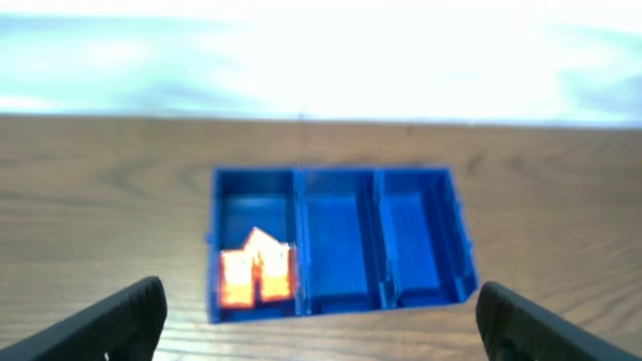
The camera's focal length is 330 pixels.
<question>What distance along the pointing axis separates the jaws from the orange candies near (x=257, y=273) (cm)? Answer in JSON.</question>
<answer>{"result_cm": 21.8}</answer>
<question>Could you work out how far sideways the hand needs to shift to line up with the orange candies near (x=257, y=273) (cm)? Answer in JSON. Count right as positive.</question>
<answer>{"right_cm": -8.1}</answer>
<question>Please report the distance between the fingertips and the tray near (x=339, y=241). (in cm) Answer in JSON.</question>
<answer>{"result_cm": 35.5}</answer>
